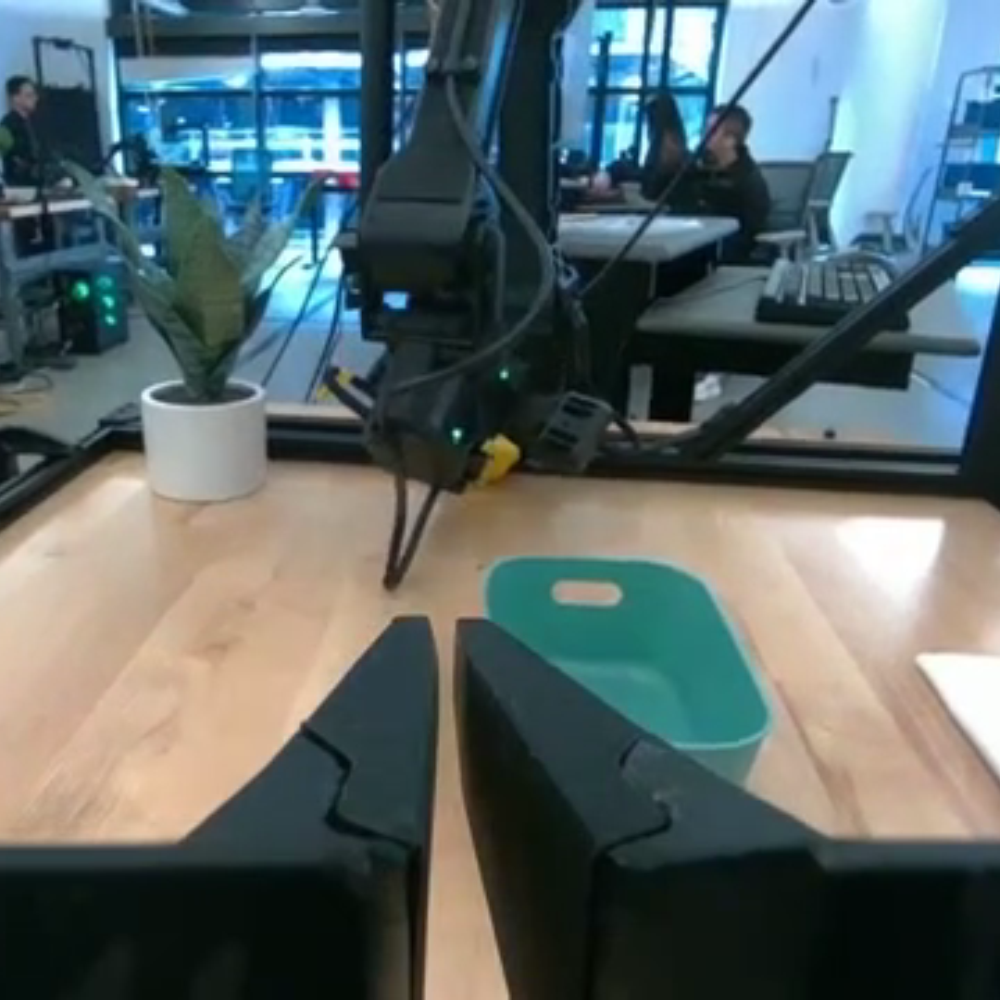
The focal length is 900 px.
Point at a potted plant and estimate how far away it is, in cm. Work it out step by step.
Location: (204, 287)
Endpoints: (176, 497), (193, 189)
Apparent size = √((193 − 176)² + (497 − 189)²) = 308 px
Physical size ≈ 22.1 cm
Depth = focal length × physical size ÷ apparent size = 900 × 22.1 ÷ 308 = 64.6 cm
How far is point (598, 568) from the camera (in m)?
0.447
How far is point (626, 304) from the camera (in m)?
1.081
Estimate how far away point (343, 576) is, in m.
0.563
